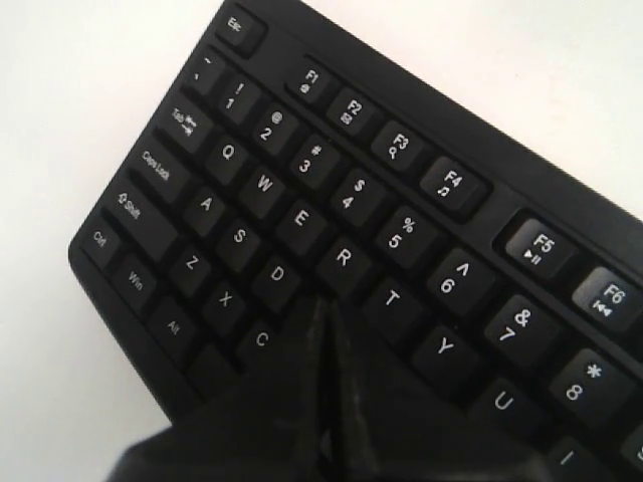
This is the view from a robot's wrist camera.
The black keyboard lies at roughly 0.164 m from the camera.
